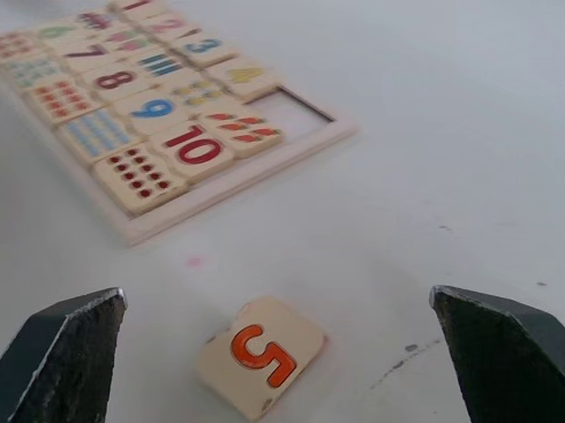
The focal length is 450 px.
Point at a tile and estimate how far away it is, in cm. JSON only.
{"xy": [253, 362], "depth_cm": 13.9}
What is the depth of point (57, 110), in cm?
22.0
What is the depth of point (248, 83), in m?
0.236
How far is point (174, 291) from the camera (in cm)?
15.7
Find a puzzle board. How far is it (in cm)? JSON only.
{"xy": [163, 120], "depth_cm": 21.3}
